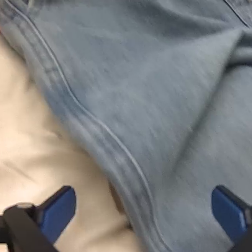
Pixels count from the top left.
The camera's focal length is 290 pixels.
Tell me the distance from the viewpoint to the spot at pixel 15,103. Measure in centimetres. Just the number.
18.9

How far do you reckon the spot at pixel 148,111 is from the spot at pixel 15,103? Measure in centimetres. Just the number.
9.6

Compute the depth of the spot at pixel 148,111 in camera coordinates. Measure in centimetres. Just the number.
16.3

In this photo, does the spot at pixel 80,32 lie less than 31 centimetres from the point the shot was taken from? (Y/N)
Y

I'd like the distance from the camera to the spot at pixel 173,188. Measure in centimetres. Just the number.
16.7

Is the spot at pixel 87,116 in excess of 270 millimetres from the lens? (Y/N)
N

